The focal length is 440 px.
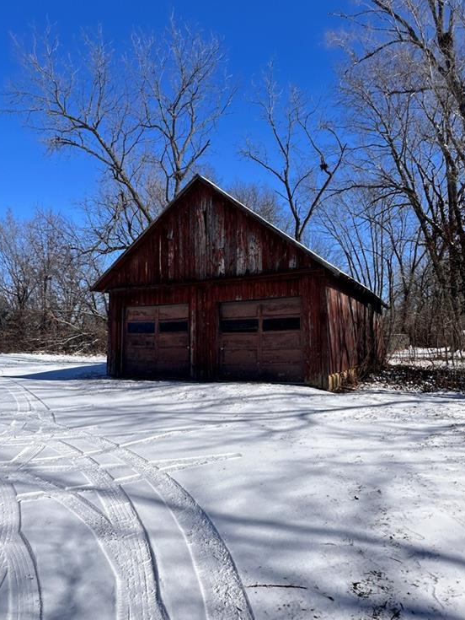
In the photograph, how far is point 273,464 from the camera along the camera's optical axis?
441cm

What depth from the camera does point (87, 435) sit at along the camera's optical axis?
5806 mm

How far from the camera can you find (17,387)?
1065 centimetres

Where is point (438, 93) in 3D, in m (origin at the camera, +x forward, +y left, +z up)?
(12.85, -6.06, 6.37)

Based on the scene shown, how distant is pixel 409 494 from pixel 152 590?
7.37 ft

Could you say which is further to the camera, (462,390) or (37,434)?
(462,390)

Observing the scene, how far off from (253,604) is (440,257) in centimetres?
1445

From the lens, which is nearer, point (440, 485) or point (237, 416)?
point (440, 485)

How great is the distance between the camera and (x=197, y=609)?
226 cm

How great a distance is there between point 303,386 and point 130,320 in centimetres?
600

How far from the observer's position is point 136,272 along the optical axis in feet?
43.7

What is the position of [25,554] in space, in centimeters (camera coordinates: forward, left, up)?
(282, 134, -158)

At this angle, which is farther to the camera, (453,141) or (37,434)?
(453,141)

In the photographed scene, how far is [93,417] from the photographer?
707 cm

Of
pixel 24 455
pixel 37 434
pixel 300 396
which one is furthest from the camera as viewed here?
pixel 300 396

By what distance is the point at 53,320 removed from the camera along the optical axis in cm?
2578

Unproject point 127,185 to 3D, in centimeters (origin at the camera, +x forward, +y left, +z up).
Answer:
(2674, 643, 764)

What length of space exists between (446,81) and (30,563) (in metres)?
15.7

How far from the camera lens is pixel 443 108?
42.4ft

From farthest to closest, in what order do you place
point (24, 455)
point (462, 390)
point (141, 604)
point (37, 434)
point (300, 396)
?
point (462, 390) → point (300, 396) → point (37, 434) → point (24, 455) → point (141, 604)

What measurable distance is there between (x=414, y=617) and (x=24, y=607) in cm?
201

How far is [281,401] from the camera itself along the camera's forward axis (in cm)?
798

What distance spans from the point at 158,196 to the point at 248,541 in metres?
28.4
